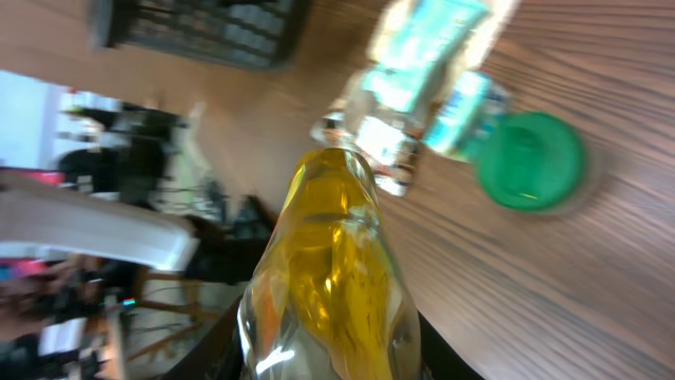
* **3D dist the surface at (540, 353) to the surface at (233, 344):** 30cm
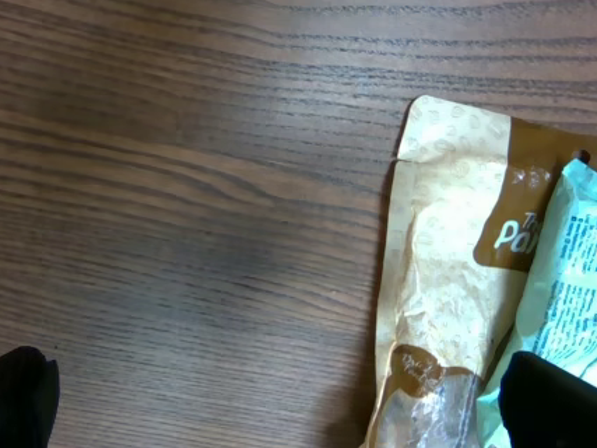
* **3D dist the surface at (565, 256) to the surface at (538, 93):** 7cm
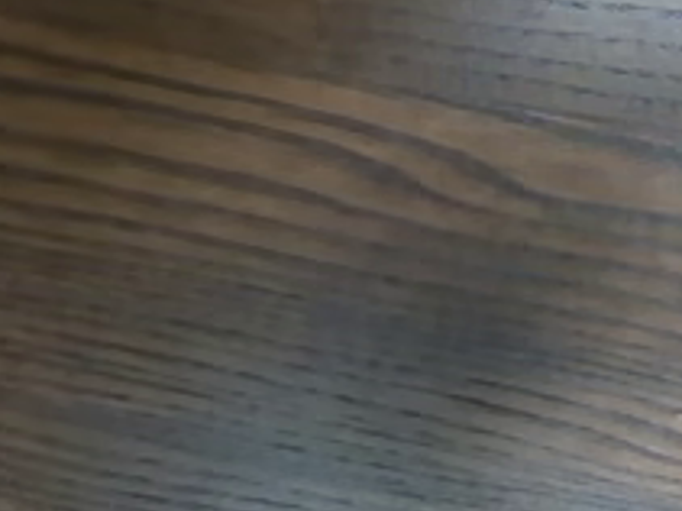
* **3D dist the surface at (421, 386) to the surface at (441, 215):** 3cm
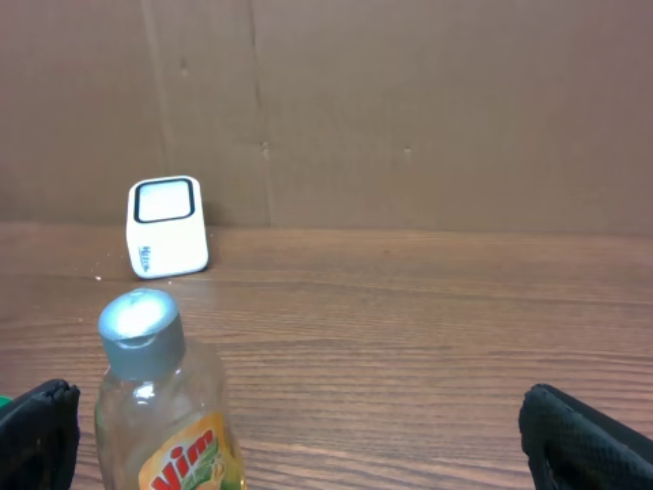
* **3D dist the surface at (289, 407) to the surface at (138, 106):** 48cm
